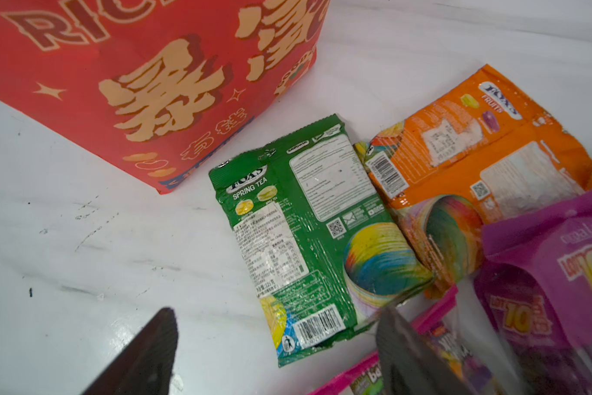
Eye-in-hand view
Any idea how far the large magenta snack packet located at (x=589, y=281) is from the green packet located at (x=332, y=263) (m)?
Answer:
0.158 m or so.
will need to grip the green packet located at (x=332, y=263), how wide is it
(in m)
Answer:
Around 0.121 m across.
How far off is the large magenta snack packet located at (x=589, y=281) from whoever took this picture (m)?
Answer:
Roughly 0.182 m.
